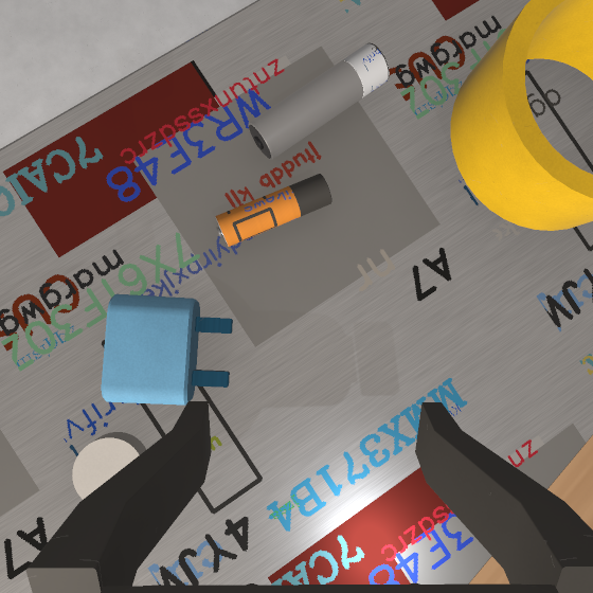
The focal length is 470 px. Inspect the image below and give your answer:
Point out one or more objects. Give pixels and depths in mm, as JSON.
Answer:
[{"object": "battery", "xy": [273, 210], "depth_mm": 197}, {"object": "plug", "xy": [157, 349], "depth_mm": 180}, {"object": "cap", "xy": [104, 461], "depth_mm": 189}]

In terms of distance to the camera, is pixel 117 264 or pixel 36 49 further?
pixel 36 49

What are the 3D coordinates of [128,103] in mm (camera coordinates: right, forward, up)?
(-76, 210, 87)

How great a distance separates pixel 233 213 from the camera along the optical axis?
0.197 metres

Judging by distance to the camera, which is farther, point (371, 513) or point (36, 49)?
point (36, 49)

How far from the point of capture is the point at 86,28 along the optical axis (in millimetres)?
1138

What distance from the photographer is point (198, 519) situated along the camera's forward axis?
201 mm

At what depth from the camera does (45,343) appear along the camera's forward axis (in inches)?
7.90

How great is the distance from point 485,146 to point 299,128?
0.256 feet

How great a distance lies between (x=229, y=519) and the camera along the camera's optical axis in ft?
0.661

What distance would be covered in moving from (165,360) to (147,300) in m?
0.025

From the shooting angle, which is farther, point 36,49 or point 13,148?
point 36,49

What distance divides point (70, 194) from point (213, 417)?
0.117m

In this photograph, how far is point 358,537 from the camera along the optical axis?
205mm

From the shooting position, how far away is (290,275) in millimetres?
210

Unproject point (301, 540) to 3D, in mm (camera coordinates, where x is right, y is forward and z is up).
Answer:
(2, 203, -107)

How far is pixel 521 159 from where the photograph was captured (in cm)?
17.7
